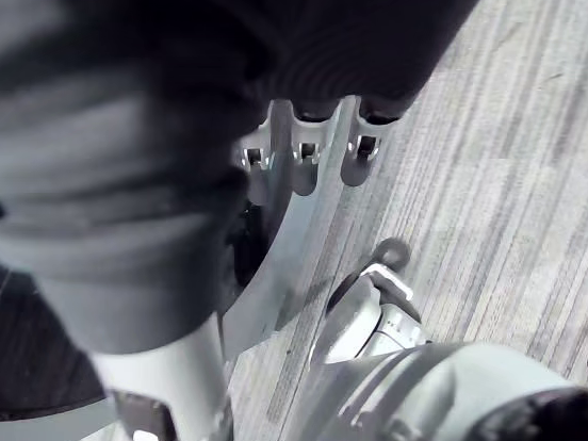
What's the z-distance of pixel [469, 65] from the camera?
577 mm

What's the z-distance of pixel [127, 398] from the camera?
61 mm

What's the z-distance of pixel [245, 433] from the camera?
676 mm

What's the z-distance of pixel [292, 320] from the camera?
661 mm

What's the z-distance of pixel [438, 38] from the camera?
73 mm

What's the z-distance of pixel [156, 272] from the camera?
56 mm

